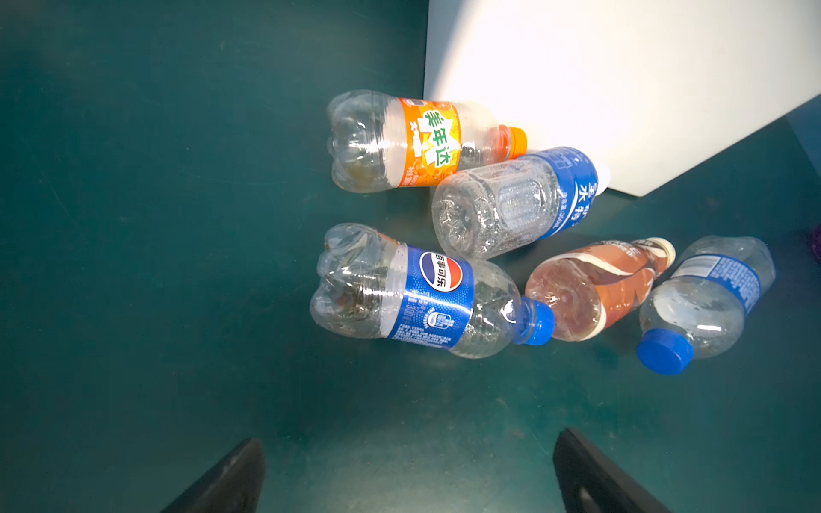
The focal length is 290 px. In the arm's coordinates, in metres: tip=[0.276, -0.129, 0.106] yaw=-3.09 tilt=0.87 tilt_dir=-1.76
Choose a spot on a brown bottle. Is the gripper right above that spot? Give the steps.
Brown bottle: at (595, 289)
Spot straight below the gripper: (363, 416)
Offset right in the image ≈ 0.136 m
Offset up in the image ≈ 0.069 m
Image right, in the arm's axes = (cos(yaw), sin(yaw)) = (cos(-3.09), sin(-3.09)) = (-0.999, -0.052)
Image up, in the arm's axes = (-sin(yaw), cos(yaw)) = (0.052, -0.999)
Move = offset right × image right + offset up × image up = 0.136 × (-0.999, -0.052) + 0.069 × (0.052, -0.999) = (-0.132, -0.076) m
New position = tip + move = (0.276, -0.129) + (-0.132, -0.076) = (0.144, -0.205) m
Distance to move = √((-0.132)² + (-0.076)²) = 0.152 m
Lined up (within 0.02 m)? 0.152 ≥ 0.02, so no
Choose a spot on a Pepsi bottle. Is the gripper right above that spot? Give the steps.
Pepsi bottle: at (422, 293)
Spot straight below the gripper: (363, 416)
Offset right in the image ≈ 0.021 m
Offset up in the image ≈ 0.059 m
Image right, in the arm's axes = (cos(yaw), sin(yaw)) = (cos(-3.09), sin(-3.09)) = (-0.999, -0.052)
Image up, in the arm's axes = (-sin(yaw), cos(yaw)) = (0.052, -0.999)
Move = offset right × image right + offset up × image up = 0.021 × (-0.999, -0.052) + 0.059 × (0.052, -0.999) = (-0.018, -0.060) m
New position = tip + move = (0.276, -0.129) + (-0.018, -0.060) = (0.258, -0.189) m
Distance to move = √((-0.018)² + (-0.060)²) = 0.063 m
Lined up (within 0.02 m)? 0.063 ≥ 0.02, so no
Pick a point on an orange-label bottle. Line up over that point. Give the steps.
Orange-label bottle: at (400, 142)
Spot straight below the gripper: (363, 416)
Offset right in the image ≈ 0.009 m
Offset up in the image ≈ 0.153 m
Image right, in the arm's axes = (cos(yaw), sin(yaw)) = (cos(-3.09), sin(-3.09)) = (-0.999, -0.052)
Image up, in the arm's axes = (-sin(yaw), cos(yaw)) = (0.052, -0.999)
Move = offset right × image right + offset up × image up = 0.009 × (-0.999, -0.052) + 0.153 × (0.052, -0.999) = (-0.001, -0.153) m
New position = tip + move = (0.276, -0.129) + (-0.001, -0.153) = (0.275, -0.282) m
Distance to move = √((-0.001)² + (-0.153)²) = 0.153 m
Already lined up (within 0.02 m)? 0.153 ≥ 0.02, so no
